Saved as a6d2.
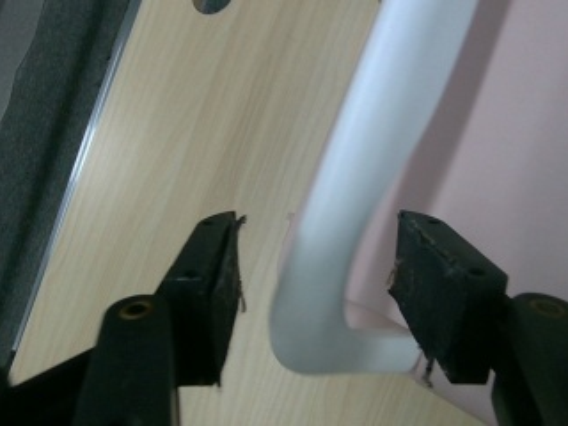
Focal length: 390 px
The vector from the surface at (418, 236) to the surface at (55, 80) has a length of 146.9 cm.
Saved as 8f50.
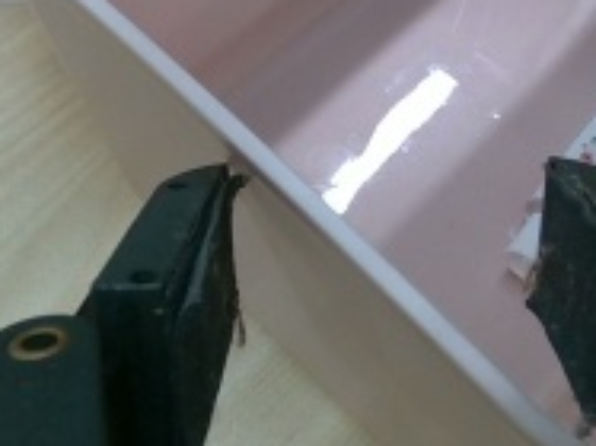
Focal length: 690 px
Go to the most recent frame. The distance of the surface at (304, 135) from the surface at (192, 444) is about 15.5 cm.
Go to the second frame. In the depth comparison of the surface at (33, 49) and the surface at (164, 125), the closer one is the surface at (164, 125).
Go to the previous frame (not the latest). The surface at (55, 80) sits 126.0 cm from the camera.
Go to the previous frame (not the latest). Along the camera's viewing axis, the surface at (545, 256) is 27.5 cm out.
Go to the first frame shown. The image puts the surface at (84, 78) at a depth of 123.2 cm.
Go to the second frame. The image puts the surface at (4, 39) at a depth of 24.9 cm.
